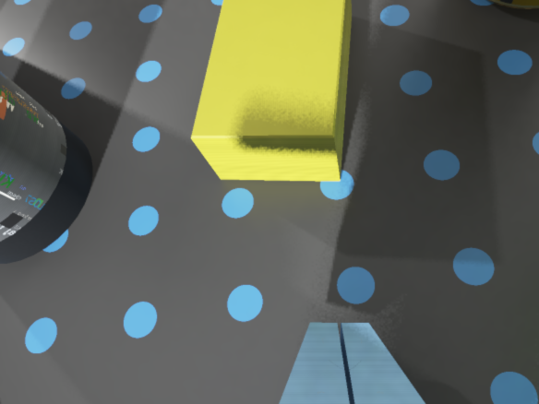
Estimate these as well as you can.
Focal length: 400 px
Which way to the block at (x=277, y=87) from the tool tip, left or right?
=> Left
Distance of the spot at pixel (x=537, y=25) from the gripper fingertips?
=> Approx. 13cm
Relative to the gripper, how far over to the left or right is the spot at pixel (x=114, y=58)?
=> Left: 9cm
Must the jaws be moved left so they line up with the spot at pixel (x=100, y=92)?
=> Yes
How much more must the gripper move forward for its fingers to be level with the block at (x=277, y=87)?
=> Approx. 4cm
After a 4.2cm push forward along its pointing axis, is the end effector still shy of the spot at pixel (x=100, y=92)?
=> Yes
